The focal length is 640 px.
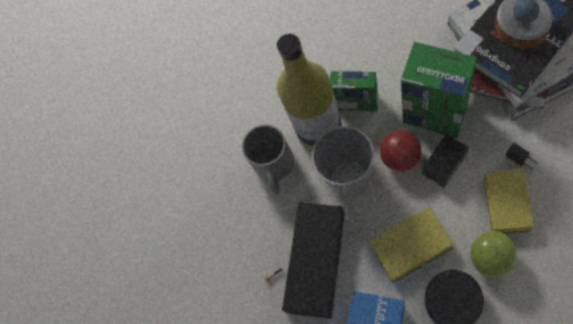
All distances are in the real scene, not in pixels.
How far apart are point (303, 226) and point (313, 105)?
20.0 centimetres

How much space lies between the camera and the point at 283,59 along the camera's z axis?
813 mm

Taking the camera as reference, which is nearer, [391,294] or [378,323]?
[378,323]

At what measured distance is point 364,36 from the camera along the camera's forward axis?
44.30 inches

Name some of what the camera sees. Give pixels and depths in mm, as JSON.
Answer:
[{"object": "block", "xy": [444, 160], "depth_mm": 986}, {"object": "box", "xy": [314, 260], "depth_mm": 966}, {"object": "book", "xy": [513, 60], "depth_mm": 969}]

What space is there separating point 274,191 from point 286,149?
0.222 feet

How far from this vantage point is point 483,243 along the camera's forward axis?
0.91m

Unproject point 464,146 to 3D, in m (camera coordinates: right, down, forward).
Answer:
(0.279, -0.023, 0.987)

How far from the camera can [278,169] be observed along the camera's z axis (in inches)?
40.28

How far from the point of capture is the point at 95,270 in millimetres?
1073

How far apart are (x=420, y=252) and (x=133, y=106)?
55.9 cm

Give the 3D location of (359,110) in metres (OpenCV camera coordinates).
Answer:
(0.124, -0.086, 1.078)

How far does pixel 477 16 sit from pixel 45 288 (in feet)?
2.68

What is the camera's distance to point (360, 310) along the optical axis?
89.0 centimetres

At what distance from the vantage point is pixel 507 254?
2.952 ft

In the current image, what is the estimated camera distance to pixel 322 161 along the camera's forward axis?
0.99 meters
